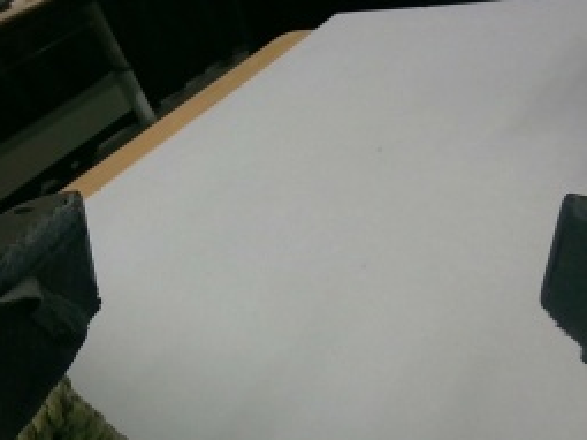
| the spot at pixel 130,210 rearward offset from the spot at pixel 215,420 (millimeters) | 184 |
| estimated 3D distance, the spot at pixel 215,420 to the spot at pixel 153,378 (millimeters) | 49 |
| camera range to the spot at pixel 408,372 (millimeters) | 221 |
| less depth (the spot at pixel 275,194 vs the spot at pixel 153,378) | spot at pixel 153,378 |
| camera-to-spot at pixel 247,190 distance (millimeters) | 385 |
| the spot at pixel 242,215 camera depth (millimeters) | 360 |
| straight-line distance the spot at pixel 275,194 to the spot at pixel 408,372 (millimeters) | 184 |
